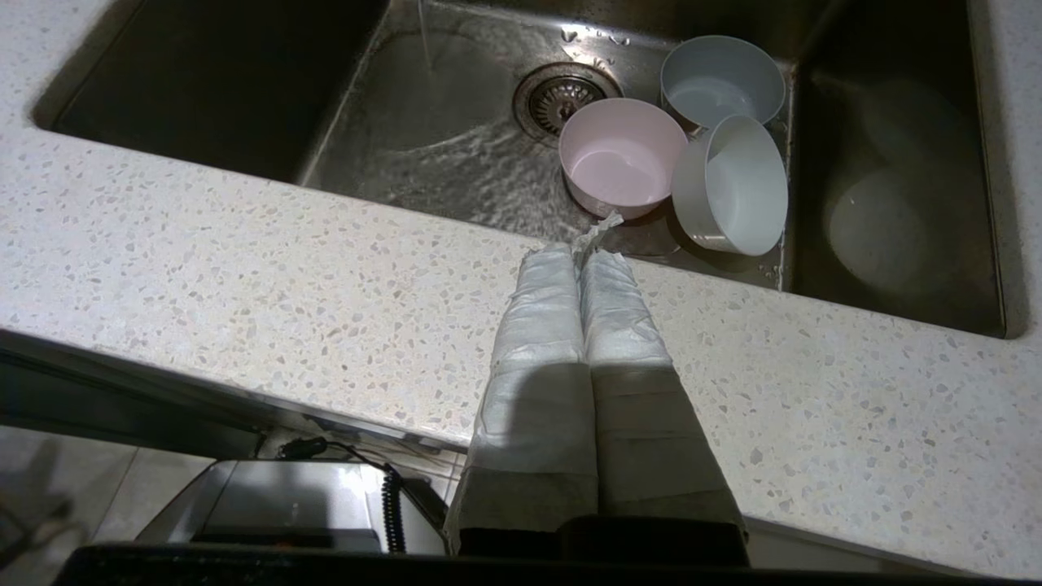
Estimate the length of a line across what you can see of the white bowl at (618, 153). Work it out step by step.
Actual size ≈ 11.2 cm
Endpoints: (597, 215), (637, 100)
Size in pixels = √((637 - 597)² + (215 - 100)²) = 122 px
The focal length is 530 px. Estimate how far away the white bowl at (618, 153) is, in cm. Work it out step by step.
Depth = focal length × actual size / size in pixels = 530 × 11.2 / 122 = 48.7 cm
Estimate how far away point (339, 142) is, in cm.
53.8
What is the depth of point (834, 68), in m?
0.470
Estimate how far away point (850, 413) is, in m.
0.206
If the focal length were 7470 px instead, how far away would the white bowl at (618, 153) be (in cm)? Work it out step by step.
Depth = focal length × actual size / size in pixels = 7470 × 11.2 / 122 = 685.8 cm
